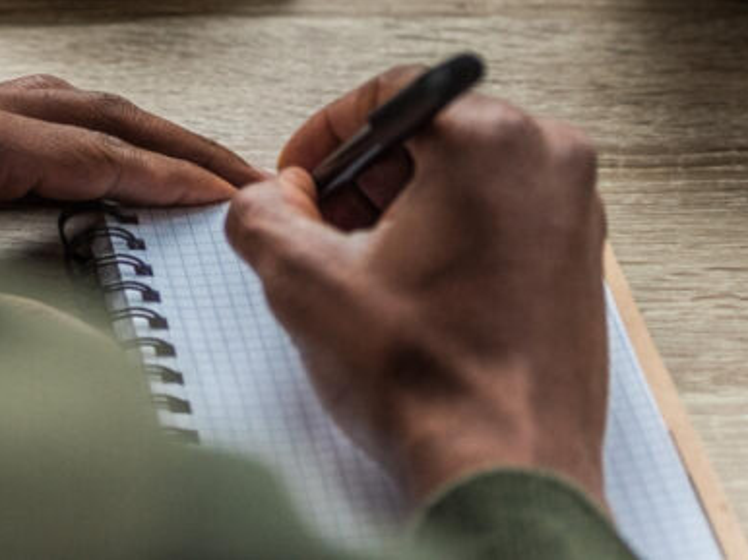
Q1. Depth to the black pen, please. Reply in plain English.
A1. Estimated at 35.8 inches.

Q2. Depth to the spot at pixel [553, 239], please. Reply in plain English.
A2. Estimated at 34.6 inches.

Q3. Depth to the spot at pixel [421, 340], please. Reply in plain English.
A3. Estimated at 34.0 inches.

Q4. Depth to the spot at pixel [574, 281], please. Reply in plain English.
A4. Estimated at 34.6 inches.

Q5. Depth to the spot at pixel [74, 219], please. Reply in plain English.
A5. Estimated at 38.3 inches.

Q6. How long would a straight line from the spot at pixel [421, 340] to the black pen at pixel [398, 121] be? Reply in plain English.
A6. Estimated: 2.9 inches.

